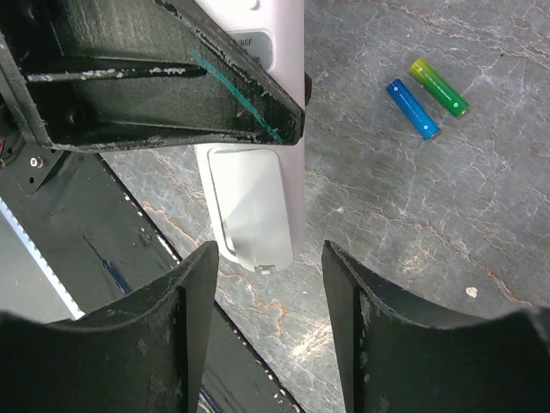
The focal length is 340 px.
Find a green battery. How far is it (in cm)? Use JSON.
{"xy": [423, 72], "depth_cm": 20.6}
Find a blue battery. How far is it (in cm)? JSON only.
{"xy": [398, 90], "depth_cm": 21.1}
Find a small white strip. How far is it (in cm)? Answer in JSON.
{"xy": [60, 288], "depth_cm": 32.1}
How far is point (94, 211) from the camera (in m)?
0.30
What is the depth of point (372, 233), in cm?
23.0
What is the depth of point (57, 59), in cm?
9.7
